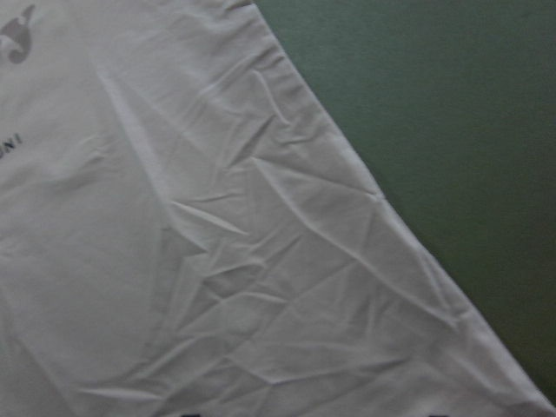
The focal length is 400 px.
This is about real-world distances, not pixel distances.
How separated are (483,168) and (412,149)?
1.44 inches

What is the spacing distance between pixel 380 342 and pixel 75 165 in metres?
0.218

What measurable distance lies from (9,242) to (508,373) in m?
0.301

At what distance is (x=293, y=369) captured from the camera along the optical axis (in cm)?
20.5

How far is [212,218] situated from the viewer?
0.234 meters

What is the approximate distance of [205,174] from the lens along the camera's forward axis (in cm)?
24.2

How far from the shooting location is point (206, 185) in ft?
0.788

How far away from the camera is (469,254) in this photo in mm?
198

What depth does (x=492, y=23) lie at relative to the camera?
0.730ft

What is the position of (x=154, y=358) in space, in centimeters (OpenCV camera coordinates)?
(-6.9, 8.4, 22.2)

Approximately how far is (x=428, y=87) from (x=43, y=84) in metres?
0.265

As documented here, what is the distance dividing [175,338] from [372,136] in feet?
0.515

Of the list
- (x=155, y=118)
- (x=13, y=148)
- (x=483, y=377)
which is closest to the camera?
(x=483, y=377)

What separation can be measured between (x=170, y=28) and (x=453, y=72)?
18.5cm

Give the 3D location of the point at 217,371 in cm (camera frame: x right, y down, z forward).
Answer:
(-3.3, 8.7, 21.3)

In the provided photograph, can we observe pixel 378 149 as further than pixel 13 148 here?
No

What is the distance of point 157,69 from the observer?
0.883 ft

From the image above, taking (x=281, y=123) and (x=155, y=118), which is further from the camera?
(x=155, y=118)

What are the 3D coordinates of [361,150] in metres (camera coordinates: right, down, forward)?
(0.046, -0.031, 0.224)

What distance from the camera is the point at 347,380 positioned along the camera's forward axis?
197mm

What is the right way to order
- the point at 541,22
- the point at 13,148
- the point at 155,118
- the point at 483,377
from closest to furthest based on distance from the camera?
1. the point at 483,377
2. the point at 541,22
3. the point at 155,118
4. the point at 13,148

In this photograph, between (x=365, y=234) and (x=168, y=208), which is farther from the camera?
(x=168, y=208)

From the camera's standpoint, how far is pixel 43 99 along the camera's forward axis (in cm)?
28.8
